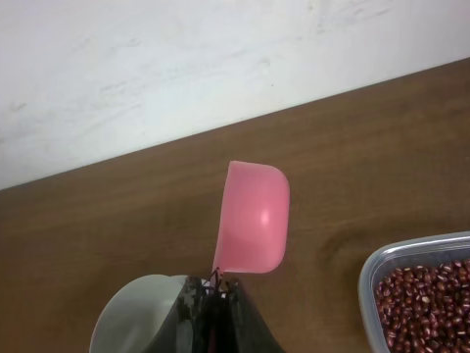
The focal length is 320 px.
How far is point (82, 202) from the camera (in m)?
0.621
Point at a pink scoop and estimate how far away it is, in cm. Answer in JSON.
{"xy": [255, 206], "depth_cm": 10.1}
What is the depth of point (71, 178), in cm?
68.9
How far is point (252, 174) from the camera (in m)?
0.106
